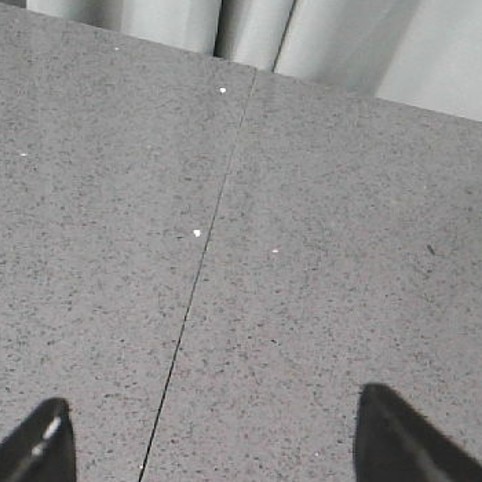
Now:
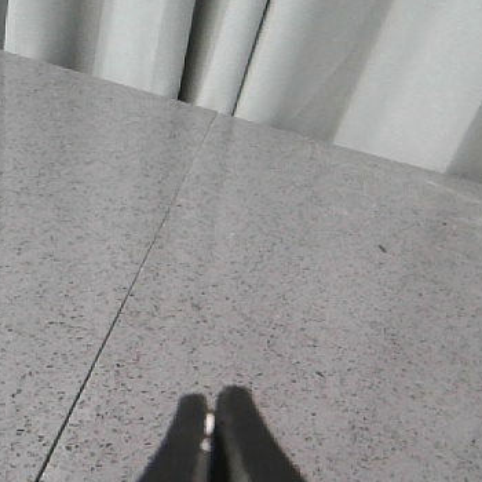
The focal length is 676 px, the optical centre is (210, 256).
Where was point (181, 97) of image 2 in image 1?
[217, 52]
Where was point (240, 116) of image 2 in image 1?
[281, 71]
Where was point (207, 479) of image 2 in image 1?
on the gripper
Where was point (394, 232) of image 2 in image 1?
[444, 223]
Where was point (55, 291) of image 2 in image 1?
[108, 353]
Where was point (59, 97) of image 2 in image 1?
[91, 73]
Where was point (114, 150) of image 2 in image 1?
[153, 146]
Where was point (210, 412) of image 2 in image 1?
on the gripper
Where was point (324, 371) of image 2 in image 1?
hidden
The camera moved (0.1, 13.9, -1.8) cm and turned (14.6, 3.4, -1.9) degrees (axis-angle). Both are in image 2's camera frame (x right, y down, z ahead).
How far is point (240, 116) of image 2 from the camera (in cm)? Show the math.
Match in image 1: (281, 71)
Lens distortion: small
With the camera's turn undone = (281, 71) rotated by (-14.6, -3.4, 1.9) degrees = (242, 250)
Disparity in y = 250 - 116 = 134 px
Pixels from centre = 250 - 256 = -6 px
Depth = (focal length * move down - pixels from centre * move ahead) / disparity = (676 * 13.9 - (-6) * (-1.8)) / 134 = (9396.4 - 10.8) / 134 = 9385.6 / 134 = 70.0 cm
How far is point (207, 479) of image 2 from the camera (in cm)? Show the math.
Match in image 1: it moves with the camera, so can't triangulate
Depth: about 8.5 cm
